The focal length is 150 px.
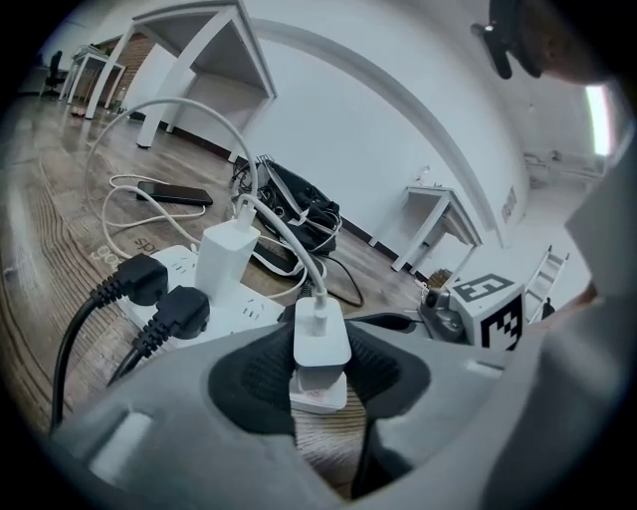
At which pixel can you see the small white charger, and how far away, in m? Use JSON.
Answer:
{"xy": [321, 346], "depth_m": 0.074}

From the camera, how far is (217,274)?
0.323 ft

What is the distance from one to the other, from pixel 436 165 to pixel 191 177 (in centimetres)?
207.8

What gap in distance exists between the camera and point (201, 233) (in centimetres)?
21.9

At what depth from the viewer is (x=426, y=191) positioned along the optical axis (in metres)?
1.10

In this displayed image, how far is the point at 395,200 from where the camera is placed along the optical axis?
143.2 centimetres

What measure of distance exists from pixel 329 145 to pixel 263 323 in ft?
4.91

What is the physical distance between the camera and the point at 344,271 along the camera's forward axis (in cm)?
46.7

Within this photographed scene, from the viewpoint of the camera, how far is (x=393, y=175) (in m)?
1.32

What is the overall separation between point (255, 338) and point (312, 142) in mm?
1516

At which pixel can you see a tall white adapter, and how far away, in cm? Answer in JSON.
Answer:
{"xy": [227, 253], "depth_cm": 9.3}

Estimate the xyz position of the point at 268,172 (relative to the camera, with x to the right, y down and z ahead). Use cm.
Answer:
(-16.0, -25.2, 43.5)

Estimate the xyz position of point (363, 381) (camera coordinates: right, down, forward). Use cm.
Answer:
(2.6, 7.5, 6.9)

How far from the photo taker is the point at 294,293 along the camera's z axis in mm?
238

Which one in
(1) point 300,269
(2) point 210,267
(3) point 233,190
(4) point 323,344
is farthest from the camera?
(3) point 233,190

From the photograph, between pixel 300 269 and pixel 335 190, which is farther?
pixel 335 190

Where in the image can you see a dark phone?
(174, 193)

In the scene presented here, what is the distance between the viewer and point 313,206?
38.8 centimetres

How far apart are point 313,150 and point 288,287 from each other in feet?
4.51

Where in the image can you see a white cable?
(290, 238)

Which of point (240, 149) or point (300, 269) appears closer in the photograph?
point (300, 269)
